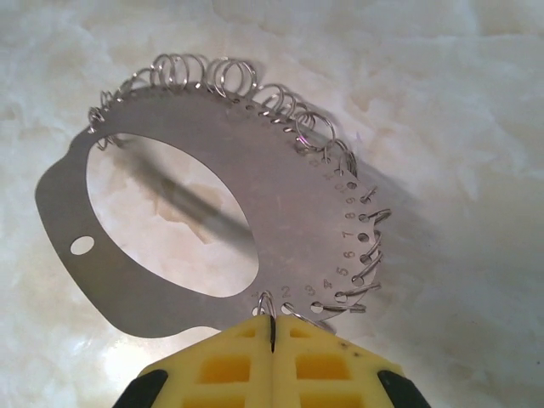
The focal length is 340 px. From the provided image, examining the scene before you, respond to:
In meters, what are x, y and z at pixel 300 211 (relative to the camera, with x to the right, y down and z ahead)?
(0.013, 0.002, 0.160)

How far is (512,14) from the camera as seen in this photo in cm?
17.7

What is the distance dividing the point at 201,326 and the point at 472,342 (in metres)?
0.124

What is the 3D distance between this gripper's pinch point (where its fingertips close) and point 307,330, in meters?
0.016

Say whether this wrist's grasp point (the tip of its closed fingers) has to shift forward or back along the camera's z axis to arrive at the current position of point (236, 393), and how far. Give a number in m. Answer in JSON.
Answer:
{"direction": "back", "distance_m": 0.035}

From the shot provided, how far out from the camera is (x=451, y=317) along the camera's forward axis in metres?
0.149

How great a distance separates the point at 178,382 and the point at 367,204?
0.381 feet

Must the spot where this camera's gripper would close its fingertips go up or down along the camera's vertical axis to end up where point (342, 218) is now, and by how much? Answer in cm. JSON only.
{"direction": "up", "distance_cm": 3.0}

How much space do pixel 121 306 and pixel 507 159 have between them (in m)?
0.208

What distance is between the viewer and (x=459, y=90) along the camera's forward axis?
0.173 meters

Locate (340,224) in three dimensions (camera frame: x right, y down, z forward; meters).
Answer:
(0.031, 0.008, 0.152)

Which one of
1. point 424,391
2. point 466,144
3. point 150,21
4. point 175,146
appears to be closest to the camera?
point 424,391

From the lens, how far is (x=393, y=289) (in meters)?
0.156

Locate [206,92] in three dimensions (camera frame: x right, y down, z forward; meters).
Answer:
(-0.039, -0.067, 0.195)

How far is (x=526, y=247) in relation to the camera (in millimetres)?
150

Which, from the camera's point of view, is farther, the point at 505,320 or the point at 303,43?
the point at 303,43

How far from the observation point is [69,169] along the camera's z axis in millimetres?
203

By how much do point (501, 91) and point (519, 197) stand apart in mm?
56

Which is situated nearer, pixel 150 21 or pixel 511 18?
pixel 511 18

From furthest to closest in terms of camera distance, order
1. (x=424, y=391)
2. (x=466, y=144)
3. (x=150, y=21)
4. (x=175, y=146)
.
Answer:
1. (x=150, y=21)
2. (x=175, y=146)
3. (x=466, y=144)
4. (x=424, y=391)

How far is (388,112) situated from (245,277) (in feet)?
0.375

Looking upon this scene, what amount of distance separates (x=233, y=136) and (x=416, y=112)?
9.7 cm

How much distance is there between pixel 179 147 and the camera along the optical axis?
189 mm

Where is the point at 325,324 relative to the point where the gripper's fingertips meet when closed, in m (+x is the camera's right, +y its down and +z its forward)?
(0.024, 0.020, 0.065)

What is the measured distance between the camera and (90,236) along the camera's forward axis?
189 millimetres

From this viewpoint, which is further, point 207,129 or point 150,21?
point 150,21

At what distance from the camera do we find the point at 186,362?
0.068 meters
